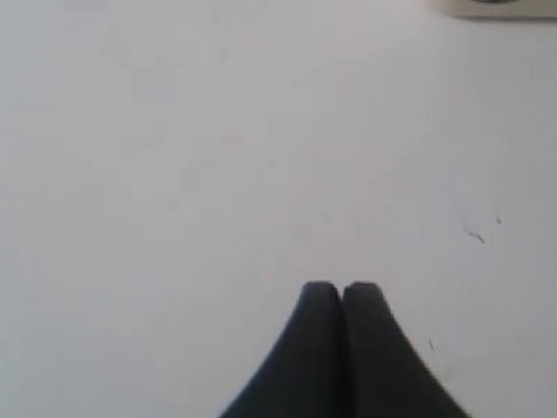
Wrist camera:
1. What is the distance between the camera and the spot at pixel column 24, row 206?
48.4 cm
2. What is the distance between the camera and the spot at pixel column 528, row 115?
43.1 cm
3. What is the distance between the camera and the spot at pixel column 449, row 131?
43.8 cm
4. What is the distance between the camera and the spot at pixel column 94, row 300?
41.6 cm
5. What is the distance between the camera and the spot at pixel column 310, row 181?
44.0 cm
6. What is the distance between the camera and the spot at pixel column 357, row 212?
41.4 cm
